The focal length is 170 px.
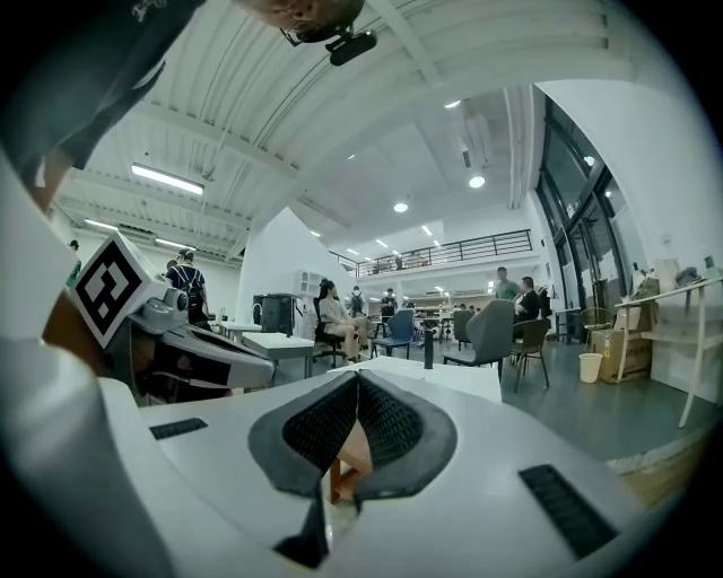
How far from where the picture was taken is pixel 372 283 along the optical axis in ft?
23.085

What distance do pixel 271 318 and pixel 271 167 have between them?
2260 mm

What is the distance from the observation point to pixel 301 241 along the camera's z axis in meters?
4.534

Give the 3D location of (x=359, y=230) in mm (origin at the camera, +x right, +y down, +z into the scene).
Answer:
(-68, -2135, 6947)

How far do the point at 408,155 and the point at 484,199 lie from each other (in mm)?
3167

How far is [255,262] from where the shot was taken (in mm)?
2999

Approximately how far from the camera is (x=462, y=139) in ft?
10.586

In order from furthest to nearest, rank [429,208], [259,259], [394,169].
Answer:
1. [429,208]
2. [394,169]
3. [259,259]

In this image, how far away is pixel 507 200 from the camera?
4461mm

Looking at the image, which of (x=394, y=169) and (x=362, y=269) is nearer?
(x=394, y=169)

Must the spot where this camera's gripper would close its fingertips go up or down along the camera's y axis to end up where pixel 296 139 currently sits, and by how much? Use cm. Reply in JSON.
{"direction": "up", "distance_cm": 172.7}

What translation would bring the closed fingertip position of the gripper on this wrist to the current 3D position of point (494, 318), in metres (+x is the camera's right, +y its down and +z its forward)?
(0.852, 0.185, 0.798)

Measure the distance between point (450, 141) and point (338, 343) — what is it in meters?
5.514

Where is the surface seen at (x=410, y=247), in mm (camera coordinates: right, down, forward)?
(2065, -1421, 6884)

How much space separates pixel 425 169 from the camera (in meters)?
4.554

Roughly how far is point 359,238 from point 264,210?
4.629 metres

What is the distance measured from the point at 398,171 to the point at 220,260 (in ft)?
20.041

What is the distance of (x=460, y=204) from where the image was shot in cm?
532.6

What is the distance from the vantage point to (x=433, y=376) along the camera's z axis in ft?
2.011

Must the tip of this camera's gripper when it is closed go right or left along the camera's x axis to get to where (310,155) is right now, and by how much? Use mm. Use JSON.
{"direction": "left", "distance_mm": 642}

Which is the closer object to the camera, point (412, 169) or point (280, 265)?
point (280, 265)

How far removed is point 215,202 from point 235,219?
53.6 cm

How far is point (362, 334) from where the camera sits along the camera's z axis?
7.762ft

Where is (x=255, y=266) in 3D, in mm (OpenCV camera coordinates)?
(-2059, -284, 2991)

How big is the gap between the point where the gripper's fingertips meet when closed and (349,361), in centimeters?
214.3

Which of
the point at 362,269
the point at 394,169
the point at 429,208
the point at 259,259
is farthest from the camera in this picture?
the point at 362,269

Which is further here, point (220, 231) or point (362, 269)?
point (362, 269)
